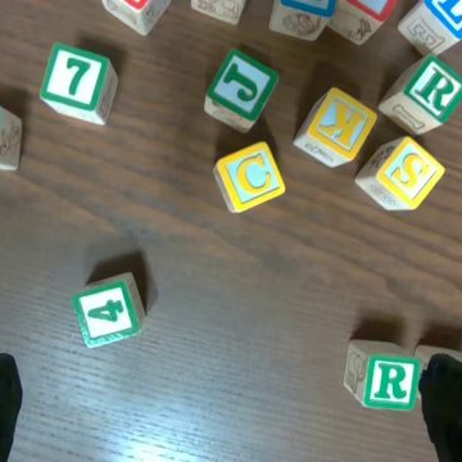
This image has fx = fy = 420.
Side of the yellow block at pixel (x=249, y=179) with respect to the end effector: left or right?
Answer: Right.
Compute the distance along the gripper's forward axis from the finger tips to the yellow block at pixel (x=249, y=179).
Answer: 0.14 m.
